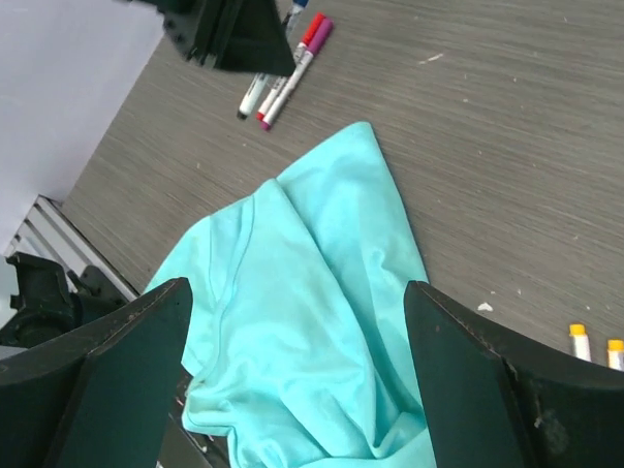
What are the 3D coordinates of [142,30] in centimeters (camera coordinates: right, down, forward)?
(-26.5, -31.7, 68.8)

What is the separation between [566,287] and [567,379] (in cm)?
29.4

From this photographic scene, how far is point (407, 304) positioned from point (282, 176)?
0.334 meters

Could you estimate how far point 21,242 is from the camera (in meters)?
0.688

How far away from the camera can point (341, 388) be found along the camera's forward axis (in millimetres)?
345

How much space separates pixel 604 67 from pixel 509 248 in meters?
0.161

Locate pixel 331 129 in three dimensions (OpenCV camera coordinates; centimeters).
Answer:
(2.0, -10.8, 46.3)

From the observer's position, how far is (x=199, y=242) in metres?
0.459

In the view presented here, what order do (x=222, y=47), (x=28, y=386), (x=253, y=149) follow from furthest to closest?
1. (x=253, y=149)
2. (x=222, y=47)
3. (x=28, y=386)

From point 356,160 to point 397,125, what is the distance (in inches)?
2.08

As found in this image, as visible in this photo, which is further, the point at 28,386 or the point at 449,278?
the point at 449,278

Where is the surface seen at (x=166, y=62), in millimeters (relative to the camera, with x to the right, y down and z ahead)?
(-209, -247, 639)

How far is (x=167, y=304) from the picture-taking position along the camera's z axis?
127 mm

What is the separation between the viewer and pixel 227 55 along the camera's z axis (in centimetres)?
30.5

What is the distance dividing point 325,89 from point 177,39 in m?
0.220

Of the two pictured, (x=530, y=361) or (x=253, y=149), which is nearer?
(x=530, y=361)

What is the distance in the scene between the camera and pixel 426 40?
43.9cm

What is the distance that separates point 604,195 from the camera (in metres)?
0.327

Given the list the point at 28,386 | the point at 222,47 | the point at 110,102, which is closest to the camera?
the point at 28,386

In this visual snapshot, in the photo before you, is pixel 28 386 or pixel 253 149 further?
pixel 253 149

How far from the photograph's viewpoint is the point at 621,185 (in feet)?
1.061

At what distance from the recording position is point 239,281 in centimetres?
40.8

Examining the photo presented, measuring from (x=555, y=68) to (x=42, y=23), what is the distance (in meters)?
0.626
